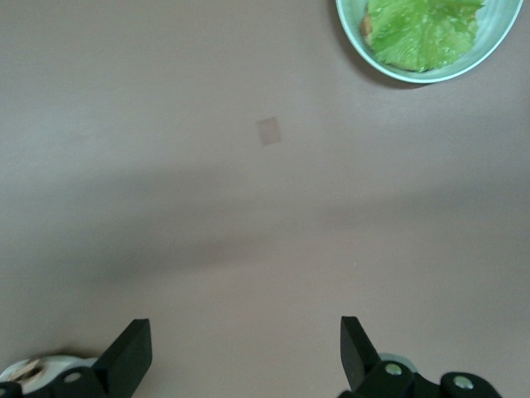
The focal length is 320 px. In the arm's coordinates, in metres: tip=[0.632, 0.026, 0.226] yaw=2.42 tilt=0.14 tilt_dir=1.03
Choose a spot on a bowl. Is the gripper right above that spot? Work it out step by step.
Bowl: at (495, 16)
Spot straight below the gripper: (253, 209)
Error right in the image ≈ 0.265 m
Error up in the image ≈ 0.207 m
Image right, in the arm's axes = (cos(yaw), sin(yaw)) = (cos(2.42), sin(2.42)) = (-0.751, 0.661)
Image up, in the arm's axes = (-sin(yaw), cos(yaw)) = (-0.661, -0.751)
Move = error right × image right + error up × image up = 0.265 × (-0.751, 0.661) + 0.207 × (-0.661, -0.751) = (-0.336, 0.020) m
New position = tip + move = (0.632, 0.026) + (-0.336, 0.020) = (0.296, 0.046) m
Distance to move = √((-0.336)² + 0.020²) = 0.337 m
Lined up (within 0.02 m)? 0.337 ≥ 0.02, so no
